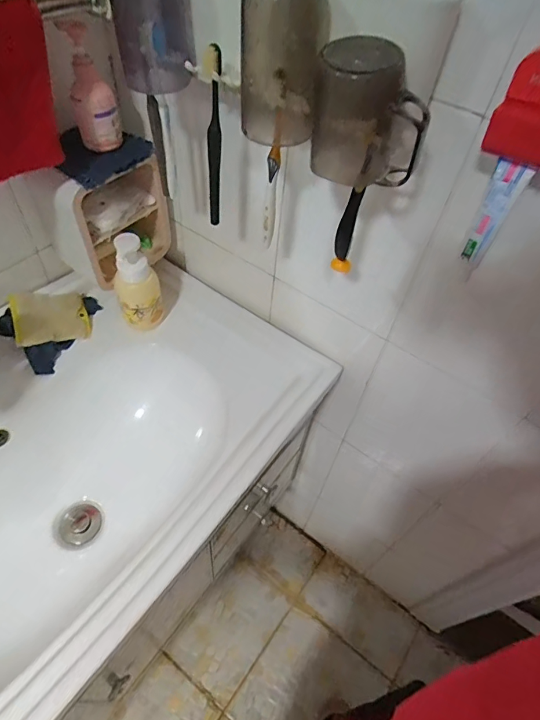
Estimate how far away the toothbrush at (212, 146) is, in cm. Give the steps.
Edge pixels: (213, 43), (212, 225)
Physical span across the view ≈ 20.0 cm
Span in the image = √((213 - 212)² + (225 - 43)²) = 182 px
Focal length ≈ 430 px
Depth = focal length · physical span / span in the image = 430 · 20.0 / 182 = 47.3 cm
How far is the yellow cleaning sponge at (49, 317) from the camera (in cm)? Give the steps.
Edge pixels: (12, 323), (87, 312)
Physical span across the view ≈ 11.9 cm
Span in the image = √((87 - 12)² + (323 - 312)²) = 76 px
Depth = focal length · physical span / span in the image = 430 · 11.9 / 76 = 67.3 cm
